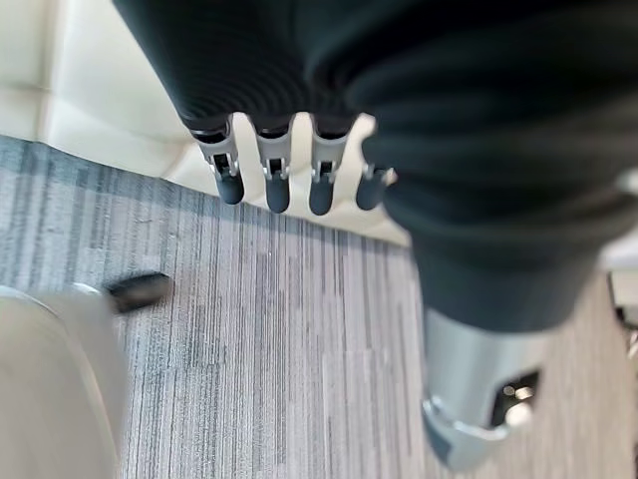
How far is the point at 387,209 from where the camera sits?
0.068 meters

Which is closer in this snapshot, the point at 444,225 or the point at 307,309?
the point at 444,225

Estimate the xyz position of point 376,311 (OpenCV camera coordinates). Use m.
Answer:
(0.168, 0.180, 1.023)

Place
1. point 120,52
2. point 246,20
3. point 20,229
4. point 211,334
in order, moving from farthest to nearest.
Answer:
1. point 211,334
2. point 20,229
3. point 120,52
4. point 246,20

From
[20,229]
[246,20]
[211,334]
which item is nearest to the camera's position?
[246,20]

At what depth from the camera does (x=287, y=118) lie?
0.318 ft

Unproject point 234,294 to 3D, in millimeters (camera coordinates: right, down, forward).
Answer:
(-201, 84, 692)

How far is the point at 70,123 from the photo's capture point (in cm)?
37.7

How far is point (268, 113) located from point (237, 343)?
668 millimetres

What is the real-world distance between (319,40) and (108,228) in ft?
2.048

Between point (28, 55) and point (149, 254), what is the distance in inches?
14.26

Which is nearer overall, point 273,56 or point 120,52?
point 273,56

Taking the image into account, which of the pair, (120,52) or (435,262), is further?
(120,52)

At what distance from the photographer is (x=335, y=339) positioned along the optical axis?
0.880 m

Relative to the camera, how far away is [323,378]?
2.742 feet

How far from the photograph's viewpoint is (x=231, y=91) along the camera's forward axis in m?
0.076

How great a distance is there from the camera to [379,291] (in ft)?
3.439

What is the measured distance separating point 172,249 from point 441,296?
64.3 cm

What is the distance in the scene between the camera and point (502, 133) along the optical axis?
0.153ft

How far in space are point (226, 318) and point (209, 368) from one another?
104mm

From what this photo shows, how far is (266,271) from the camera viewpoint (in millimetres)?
751

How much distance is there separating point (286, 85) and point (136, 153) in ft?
1.667

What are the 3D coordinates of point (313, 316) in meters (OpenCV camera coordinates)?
(-0.031, 0.160, 0.836)
